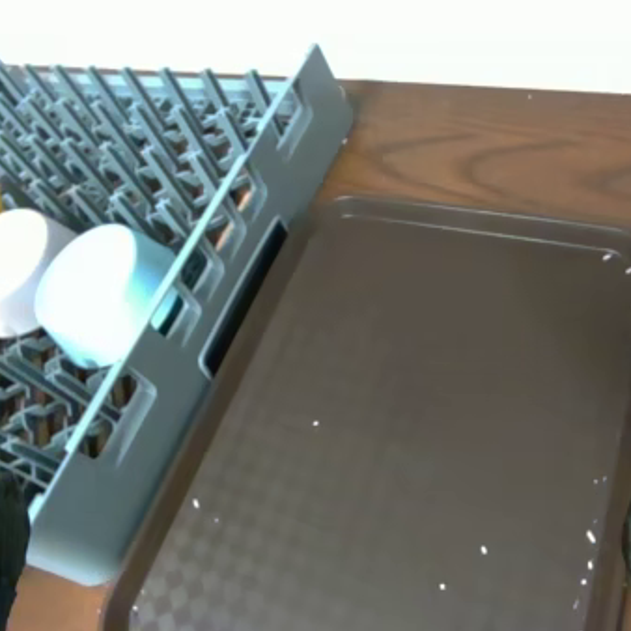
In which direction and by how much should the end effector translate sideways to align with the dish rack @ (245, 157)?
Options: left 2.3 inches | right 2.3 inches
left 2.3 inches
is the dark brown tray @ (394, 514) more right than the gripper fingers
Options: No | Yes
Yes
